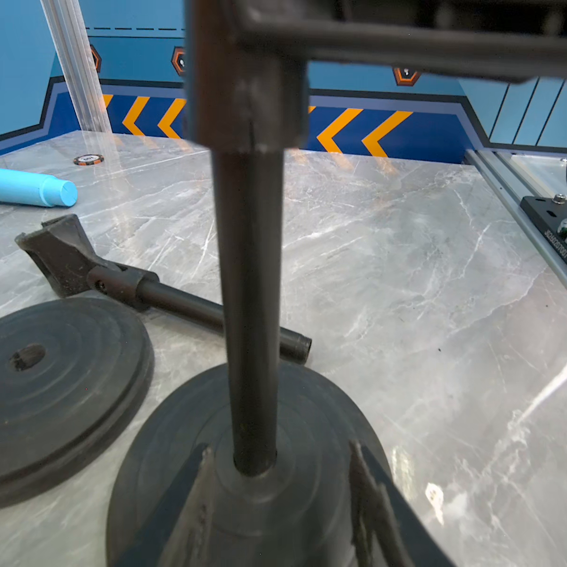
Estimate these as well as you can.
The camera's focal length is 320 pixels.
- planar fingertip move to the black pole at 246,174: left by 1 cm; up by 8 cm
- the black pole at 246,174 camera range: 6 cm
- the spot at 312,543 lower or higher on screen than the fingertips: lower
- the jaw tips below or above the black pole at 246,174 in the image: below
